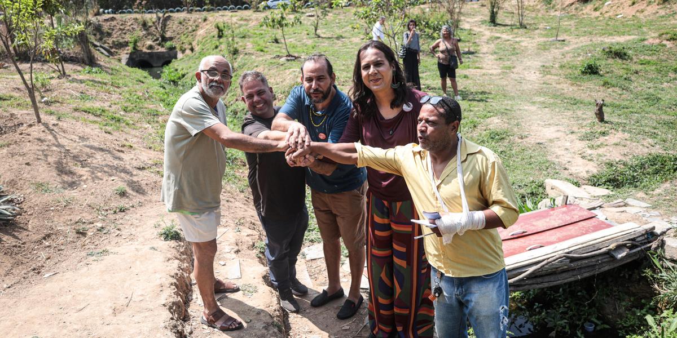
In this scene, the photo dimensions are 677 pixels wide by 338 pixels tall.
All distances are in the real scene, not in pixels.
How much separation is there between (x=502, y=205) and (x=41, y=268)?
153 inches

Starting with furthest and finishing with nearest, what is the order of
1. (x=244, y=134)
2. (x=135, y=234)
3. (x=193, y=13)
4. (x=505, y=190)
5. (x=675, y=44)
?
(x=193, y=13), (x=675, y=44), (x=135, y=234), (x=244, y=134), (x=505, y=190)

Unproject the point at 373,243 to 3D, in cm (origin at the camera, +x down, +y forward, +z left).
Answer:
(51, 332, -24)

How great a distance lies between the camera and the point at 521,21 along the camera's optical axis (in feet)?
65.5

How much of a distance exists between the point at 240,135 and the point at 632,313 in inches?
140

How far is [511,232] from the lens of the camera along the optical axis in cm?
433

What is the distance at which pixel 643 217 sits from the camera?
488cm

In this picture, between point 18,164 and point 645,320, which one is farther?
point 18,164

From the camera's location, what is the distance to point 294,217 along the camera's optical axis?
389 cm

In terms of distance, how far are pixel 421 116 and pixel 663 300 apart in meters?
2.95

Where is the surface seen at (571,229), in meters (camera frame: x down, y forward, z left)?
(0.53, 4.27, -2.04)

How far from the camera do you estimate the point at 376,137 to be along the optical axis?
3.09 meters

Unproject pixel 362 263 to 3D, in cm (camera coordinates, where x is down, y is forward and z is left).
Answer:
(76, 389, -19)

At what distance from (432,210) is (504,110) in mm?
7266

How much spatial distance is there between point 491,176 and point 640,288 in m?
2.77

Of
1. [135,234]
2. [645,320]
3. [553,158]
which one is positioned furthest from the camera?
[553,158]

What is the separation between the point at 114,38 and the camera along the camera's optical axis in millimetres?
25281

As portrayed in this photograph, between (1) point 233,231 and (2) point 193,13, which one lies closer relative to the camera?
(1) point 233,231

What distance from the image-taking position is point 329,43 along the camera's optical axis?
17547 mm

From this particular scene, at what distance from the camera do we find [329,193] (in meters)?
3.62

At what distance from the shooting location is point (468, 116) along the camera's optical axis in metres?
8.85

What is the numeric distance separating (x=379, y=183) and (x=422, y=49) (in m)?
14.2

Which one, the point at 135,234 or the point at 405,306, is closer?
the point at 405,306
